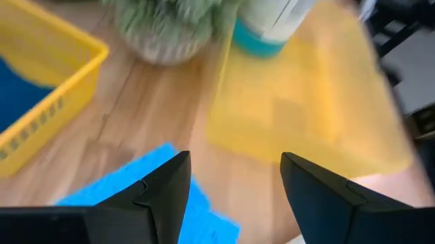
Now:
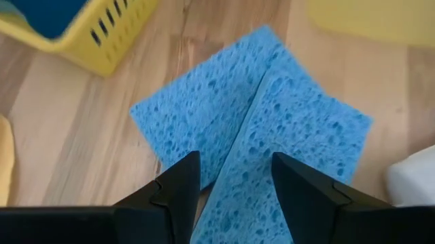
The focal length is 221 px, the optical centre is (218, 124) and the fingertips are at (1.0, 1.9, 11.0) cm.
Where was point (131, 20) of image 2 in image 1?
[51, 126]
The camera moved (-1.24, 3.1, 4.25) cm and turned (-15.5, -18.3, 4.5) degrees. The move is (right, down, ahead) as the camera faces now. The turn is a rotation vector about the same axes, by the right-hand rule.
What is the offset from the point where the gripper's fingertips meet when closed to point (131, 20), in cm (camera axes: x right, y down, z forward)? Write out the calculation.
Same point in image 1: (51, 126)
Lens distortion: small
With the camera's turn undone = (51, 126) rotated by (15.5, 18.3, -4.5) degrees = (139, 78)
Parallax in y = 78 - 20 = 58 px
Pixels from centre = 78 - 124 = -46 px
Depth = (focal length × move down - pixels from centre × move ahead) / parallax = (221 × 3.1 - (-46) × 4.25) / 58 = (685.1 - (-195.5)) / 58 = 880.6 / 58 = 15.2 cm
Right of the camera = (x - centre x) × depth / focal length = (131 - 218) × 15.2 / 221 = -6.0 cm
Down from the camera = (y - centre y) × depth / focal length = (20 - 124) × 15.2 / 221 = -7.2 cm
From the fingertips = (right, down, depth) - fingertips = (-6.0, -7.2, 15.2) - (1.0, 1.9, 11.0) = (-7.0, -9.1, 4.2) cm
Between the fingers? no
